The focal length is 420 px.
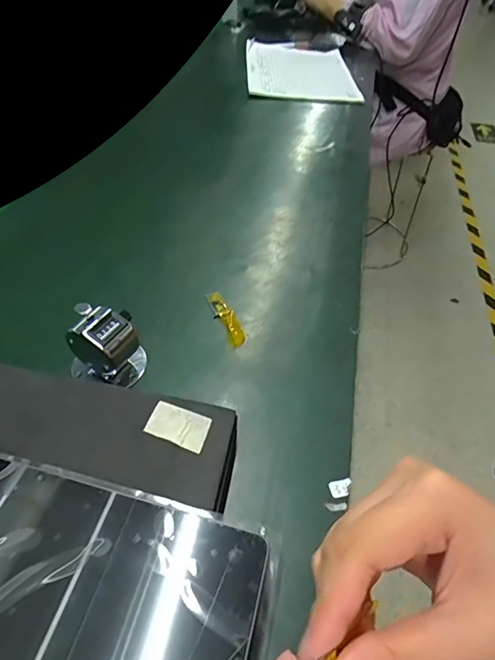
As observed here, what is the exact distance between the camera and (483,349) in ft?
4.428

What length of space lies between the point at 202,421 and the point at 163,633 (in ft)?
0.360

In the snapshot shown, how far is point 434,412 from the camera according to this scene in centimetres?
115.1

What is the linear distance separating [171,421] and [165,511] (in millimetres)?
58

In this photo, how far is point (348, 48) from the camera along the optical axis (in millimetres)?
952

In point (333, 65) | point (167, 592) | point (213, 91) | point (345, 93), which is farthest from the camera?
point (213, 91)

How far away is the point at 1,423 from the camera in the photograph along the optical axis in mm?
261

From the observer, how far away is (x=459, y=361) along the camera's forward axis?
4.212 feet

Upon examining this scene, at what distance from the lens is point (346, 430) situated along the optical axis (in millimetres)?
302

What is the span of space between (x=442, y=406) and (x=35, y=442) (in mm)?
1143

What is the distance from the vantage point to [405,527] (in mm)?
158

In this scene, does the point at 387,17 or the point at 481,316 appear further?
the point at 481,316

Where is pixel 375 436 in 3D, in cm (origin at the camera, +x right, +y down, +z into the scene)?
(33.9, 28.1, 111.5)

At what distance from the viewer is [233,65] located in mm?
1082

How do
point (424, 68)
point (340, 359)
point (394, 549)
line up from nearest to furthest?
1. point (394, 549)
2. point (340, 359)
3. point (424, 68)

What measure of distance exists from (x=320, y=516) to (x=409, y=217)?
146.3 cm

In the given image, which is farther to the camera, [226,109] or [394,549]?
[226,109]

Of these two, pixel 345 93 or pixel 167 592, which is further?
pixel 345 93

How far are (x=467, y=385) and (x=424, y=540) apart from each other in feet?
4.001

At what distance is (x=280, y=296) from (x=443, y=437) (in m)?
0.924

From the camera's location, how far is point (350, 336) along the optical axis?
364 millimetres

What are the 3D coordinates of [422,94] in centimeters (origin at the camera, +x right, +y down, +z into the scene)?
(44.2, -59.6, 106.7)

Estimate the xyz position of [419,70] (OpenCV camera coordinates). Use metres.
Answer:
(0.411, -0.622, 1.007)
